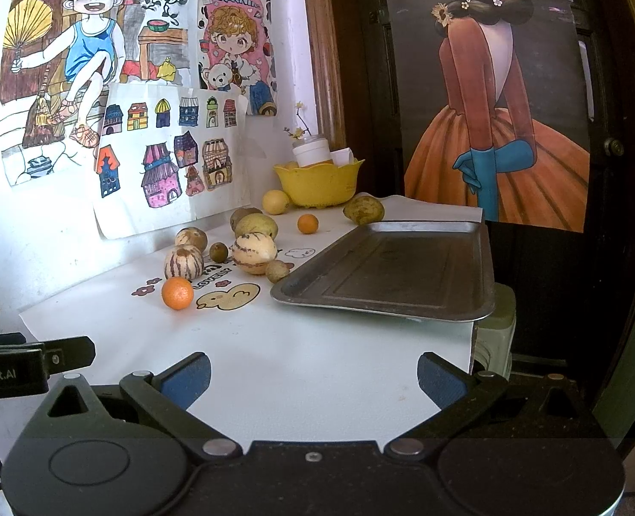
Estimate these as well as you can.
The rectangular grey metal tray located at (396, 270) from the yellow scalloped plastic bowl located at (319, 184), distance, in millimeters? Use a full sentence.
The straight-line distance between the rectangular grey metal tray located at (396, 270) and the yellow scalloped plastic bowl located at (319, 184) is 370 mm.

Camera distance of the yellow scalloped plastic bowl located at (319, 184), in millimeters? Use a full sentence.
Seen from the camera, the yellow scalloped plastic bowl located at (319, 184) lies at a depth of 676 mm.

Which has more distance from the camera: the yellow lemon located at (275, 201) or the rectangular grey metal tray located at (396, 270)? Use a full sentence.
In terms of distance to the camera, between the rectangular grey metal tray located at (396, 270) and the yellow lemon located at (275, 201) the larger belongs to the yellow lemon.

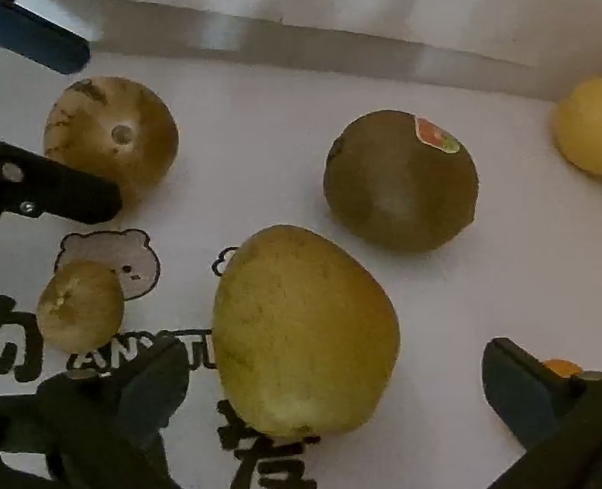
The lemon located at (598, 125) from the brown kiwi located at (401, 181), distance, in millimeters? Use a full sentence.
The straight-line distance between the lemon located at (598, 125) and the brown kiwi located at (401, 181) is 163 mm.

Camera distance of the brown kiwi located at (401, 181), in millimeters? Use a full sentence.
Seen from the camera, the brown kiwi located at (401, 181) lies at a depth of 210 mm.

Which has more distance from the camera: the yellow-green pear located at (304, 330) or the lemon located at (598, 125)? Use a full sentence.
In terms of distance to the camera, between the lemon located at (598, 125) and the yellow-green pear located at (304, 330) the larger belongs to the lemon.

